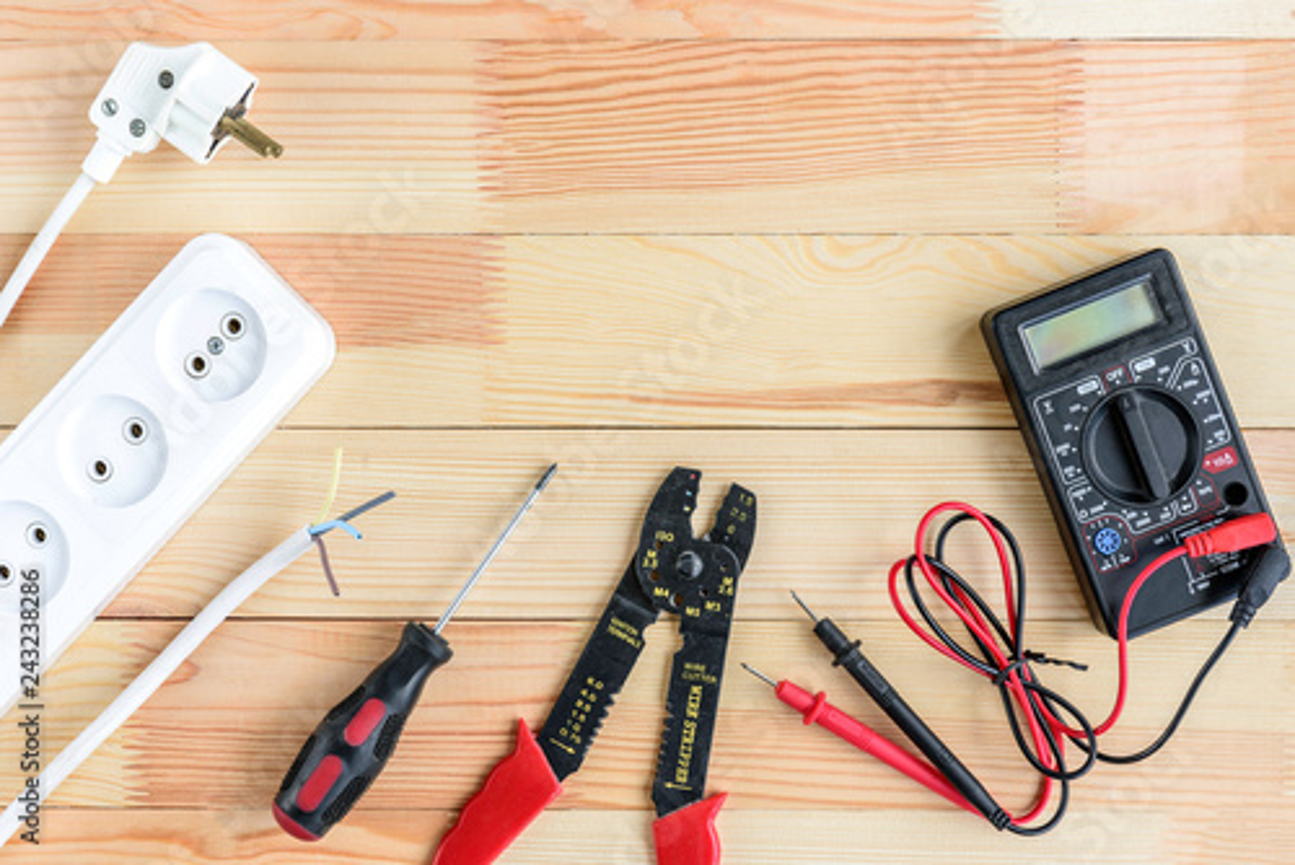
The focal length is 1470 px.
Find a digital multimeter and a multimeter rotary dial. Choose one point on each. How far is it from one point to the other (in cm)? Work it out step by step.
Digital multimeter: pixel (1127, 436), depth ≈ 52.0 cm
Multimeter rotary dial: pixel (1140, 446), depth ≈ 51.6 cm
Gap across the image ≈ 0.5 cm
Depth gap = 52.0 - 51.6 = 0.4 cm
Distance = sqrt(gap across the image^2 + depth gap^2) = sqrt(0.5^2 + 0.4^2) = 0.6 cm
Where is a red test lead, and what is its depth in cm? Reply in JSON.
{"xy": [861, 736], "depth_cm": 52.8}
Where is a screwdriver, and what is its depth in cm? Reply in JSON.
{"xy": [371, 718], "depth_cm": 51.6}
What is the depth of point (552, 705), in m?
0.540
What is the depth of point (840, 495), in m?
0.541
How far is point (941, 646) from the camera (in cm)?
53.2
